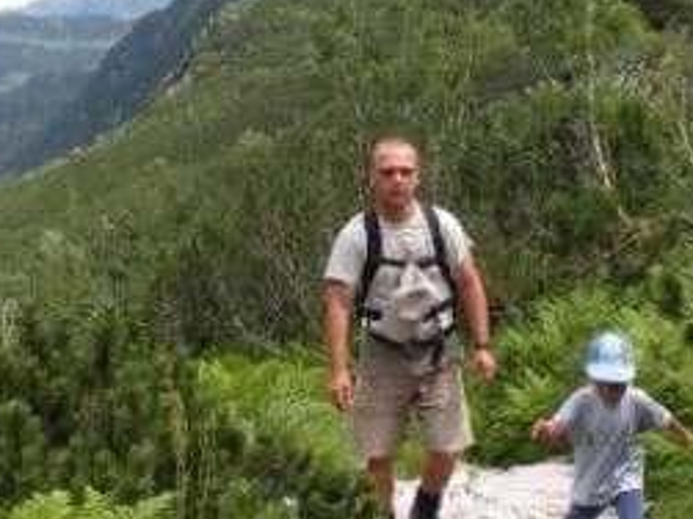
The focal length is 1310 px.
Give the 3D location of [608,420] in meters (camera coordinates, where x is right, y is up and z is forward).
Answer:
(1.18, -0.73, 5.97)

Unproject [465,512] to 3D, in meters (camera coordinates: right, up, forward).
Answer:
(0.69, -1.48, 7.72)

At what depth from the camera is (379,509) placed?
4.70m

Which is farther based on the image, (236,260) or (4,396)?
(236,260)

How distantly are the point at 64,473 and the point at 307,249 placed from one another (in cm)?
983

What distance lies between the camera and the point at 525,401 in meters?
9.70

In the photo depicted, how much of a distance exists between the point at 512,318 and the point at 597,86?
3658 mm

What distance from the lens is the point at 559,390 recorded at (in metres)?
9.71

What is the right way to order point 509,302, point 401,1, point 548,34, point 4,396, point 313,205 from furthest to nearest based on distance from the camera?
point 401,1 → point 548,34 → point 313,205 → point 509,302 → point 4,396

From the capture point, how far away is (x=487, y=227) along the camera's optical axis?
523 inches

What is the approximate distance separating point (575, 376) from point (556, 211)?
3459 mm

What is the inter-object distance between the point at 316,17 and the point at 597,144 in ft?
44.3

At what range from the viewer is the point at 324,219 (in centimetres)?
1507

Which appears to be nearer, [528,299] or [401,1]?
[528,299]

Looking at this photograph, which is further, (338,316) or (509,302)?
(509,302)

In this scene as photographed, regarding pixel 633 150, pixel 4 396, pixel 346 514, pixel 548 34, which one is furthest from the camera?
pixel 548 34

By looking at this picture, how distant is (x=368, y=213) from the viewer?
242 inches

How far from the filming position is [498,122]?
16073 mm

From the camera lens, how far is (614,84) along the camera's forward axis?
15.0 metres

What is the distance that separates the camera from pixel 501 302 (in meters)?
12.3

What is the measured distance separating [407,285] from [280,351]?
7.97 m

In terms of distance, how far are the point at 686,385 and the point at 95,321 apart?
3683mm

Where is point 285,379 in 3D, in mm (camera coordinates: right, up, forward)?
(-521, -1025, 11155)
